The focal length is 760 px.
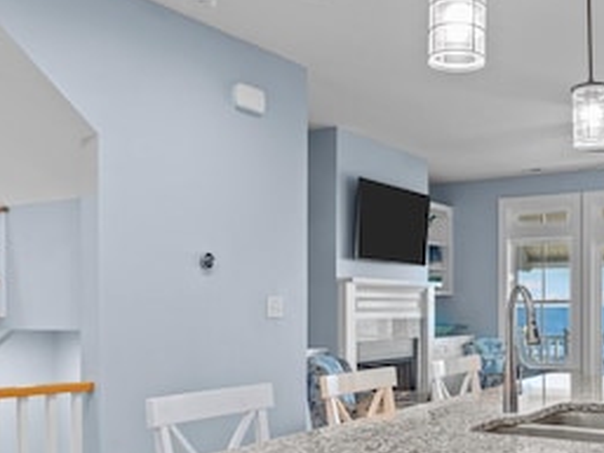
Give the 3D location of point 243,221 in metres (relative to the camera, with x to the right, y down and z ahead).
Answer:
(-0.28, -0.02, 4.14)

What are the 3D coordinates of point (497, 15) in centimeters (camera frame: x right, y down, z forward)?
(97, -104, 377)

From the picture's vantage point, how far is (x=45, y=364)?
4.19m

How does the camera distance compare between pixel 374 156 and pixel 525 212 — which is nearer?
pixel 374 156

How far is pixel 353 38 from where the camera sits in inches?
166

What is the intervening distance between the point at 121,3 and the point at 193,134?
0.64 metres

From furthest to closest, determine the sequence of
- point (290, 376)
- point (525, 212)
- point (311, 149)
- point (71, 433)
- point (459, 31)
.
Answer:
point (525, 212), point (311, 149), point (290, 376), point (71, 433), point (459, 31)

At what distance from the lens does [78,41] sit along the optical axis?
11.6ft

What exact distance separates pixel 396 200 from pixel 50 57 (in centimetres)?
379

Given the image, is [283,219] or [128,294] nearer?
[128,294]

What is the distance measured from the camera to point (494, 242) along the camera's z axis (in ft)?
27.2

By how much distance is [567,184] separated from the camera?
25.8 feet

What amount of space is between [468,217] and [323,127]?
2.81 metres

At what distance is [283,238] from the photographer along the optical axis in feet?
14.3

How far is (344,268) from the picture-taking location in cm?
630

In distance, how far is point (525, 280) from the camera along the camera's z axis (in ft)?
26.6

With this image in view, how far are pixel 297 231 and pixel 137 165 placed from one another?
43.2 inches

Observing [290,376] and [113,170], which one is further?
[290,376]

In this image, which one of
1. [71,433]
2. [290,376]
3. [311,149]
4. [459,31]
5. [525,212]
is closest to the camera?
[459,31]

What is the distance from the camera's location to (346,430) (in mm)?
1916

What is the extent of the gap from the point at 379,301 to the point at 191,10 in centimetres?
338

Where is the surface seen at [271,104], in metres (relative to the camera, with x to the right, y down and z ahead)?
(-0.14, -0.67, 4.42)

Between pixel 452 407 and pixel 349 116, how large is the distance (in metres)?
3.88
